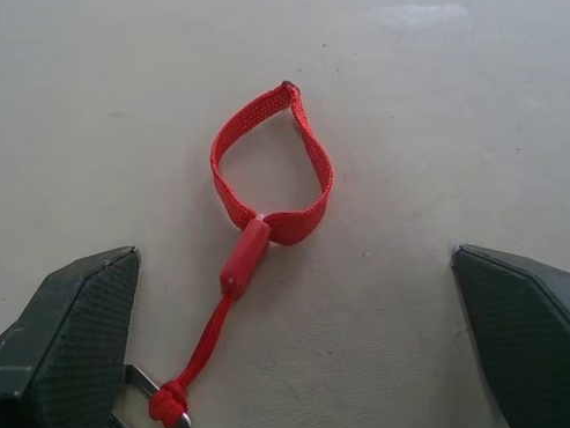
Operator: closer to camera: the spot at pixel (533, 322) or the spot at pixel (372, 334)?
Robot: The spot at pixel (533, 322)
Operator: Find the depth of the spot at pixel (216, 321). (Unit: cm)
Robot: 9.6cm
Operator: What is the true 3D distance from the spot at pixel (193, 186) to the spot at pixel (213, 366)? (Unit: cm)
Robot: 4.5cm
